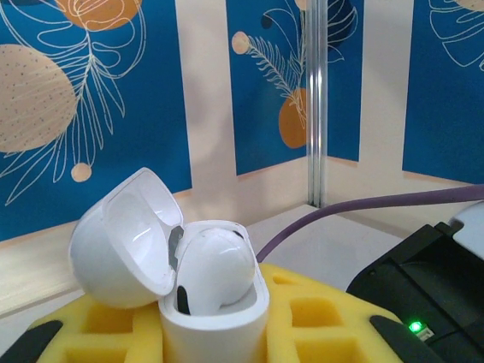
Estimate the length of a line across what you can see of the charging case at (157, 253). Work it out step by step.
Physical span: about 3.8 cm
Edge pixels: (97, 202), (262, 342)
Span in the image = sqrt((262 - 97)^2 + (342 - 202)^2) = 216 px
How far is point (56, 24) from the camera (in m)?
0.556
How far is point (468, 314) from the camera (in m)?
0.120
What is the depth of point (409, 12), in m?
0.697
